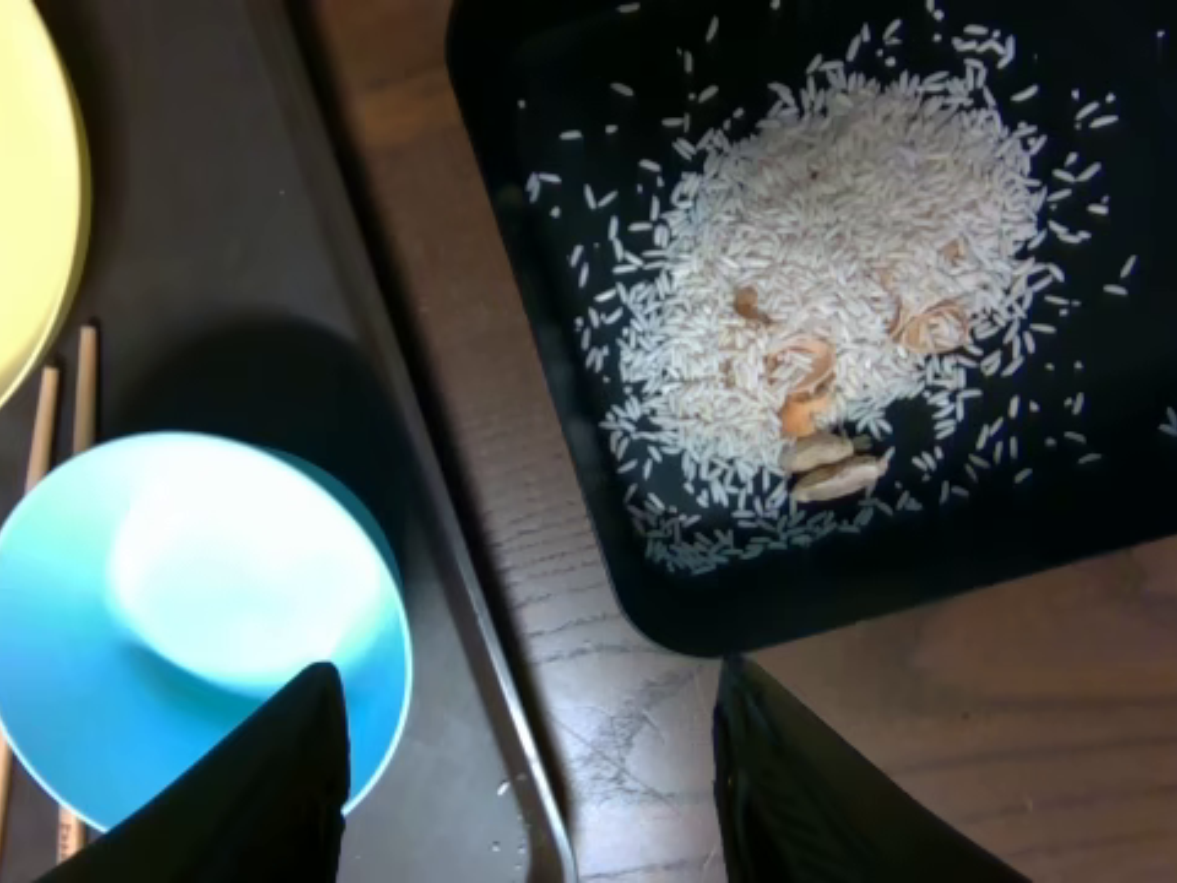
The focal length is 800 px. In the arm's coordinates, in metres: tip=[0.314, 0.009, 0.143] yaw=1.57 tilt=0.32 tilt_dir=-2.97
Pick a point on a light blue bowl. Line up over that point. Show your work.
Light blue bowl: at (192, 611)
Where the gripper would land: (545, 495)
Offset right in the image: about -0.115 m
Offset up in the image: about -0.041 m
Image right, in the arm's axes = (cos(yaw), sin(yaw)) = (cos(1.57), sin(1.57)) = (0.001, 1.000)
Image up, in the arm's axes = (-sin(yaw), cos(yaw)) = (-1.000, 0.001)
Move = offset right * image right + offset up * image up = -0.115 * (0.001, 1.000) + (-0.041) * (-1.000, 0.001) = (0.041, -0.115) m
Goal = tip + move = (0.314, 0.009) + (0.041, -0.115) = (0.355, -0.106) m
Length of the move = sqrt(0.041^2 + (-0.115)^2) = 0.122 m
Already lined up (within 0.02 m)? 0.122 >= 0.02, so no
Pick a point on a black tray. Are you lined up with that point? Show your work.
Black tray: at (1158, 491)
Where the gripper would land: (545, 495)
Offset right in the image: about 0.181 m
Offset up in the image: about 0.005 m
Image right, in the arm's axes = (cos(yaw), sin(yaw)) = (cos(1.57), sin(1.57)) = (0.001, 1.000)
Image up, in the arm's axes = (-sin(yaw), cos(yaw)) = (-1.000, 0.001)
Move = offset right * image right + offset up * image up = 0.181 * (0.001, 1.000) + 0.005 * (-1.000, 0.001) = (-0.005, 0.181) m
Goal = tip + move = (0.314, 0.009) + (-0.005, 0.181) = (0.309, 0.190) m
Length of the move = sqrt((-0.005)^2 + 0.181^2) = 0.181 m
Lined up (within 0.02 m)? 0.181 >= 0.02, so no
